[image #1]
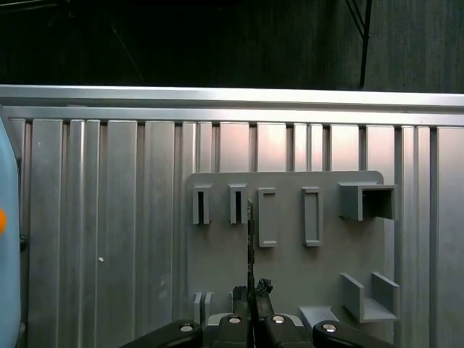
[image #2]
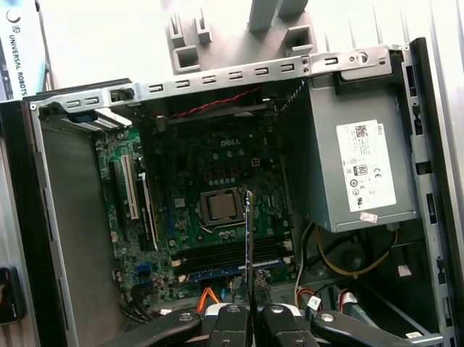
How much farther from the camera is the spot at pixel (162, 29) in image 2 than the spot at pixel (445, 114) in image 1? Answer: 8.9 centimeters.
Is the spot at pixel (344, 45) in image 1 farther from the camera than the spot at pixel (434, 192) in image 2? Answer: Yes.
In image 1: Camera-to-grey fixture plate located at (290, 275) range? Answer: 29.7 centimeters.
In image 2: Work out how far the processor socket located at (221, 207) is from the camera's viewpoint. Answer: 38.7 centimeters.
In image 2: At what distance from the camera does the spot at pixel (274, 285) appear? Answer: 40.0 centimeters.
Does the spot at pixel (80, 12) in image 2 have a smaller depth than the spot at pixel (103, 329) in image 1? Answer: No.
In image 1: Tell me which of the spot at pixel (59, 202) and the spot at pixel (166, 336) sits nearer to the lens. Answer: The spot at pixel (166, 336).
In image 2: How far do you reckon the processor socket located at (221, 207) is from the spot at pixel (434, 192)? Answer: 23.7 centimeters.
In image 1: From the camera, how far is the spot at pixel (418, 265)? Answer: 30.7 centimeters.
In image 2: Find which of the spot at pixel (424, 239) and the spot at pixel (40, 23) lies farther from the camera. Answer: The spot at pixel (40, 23).
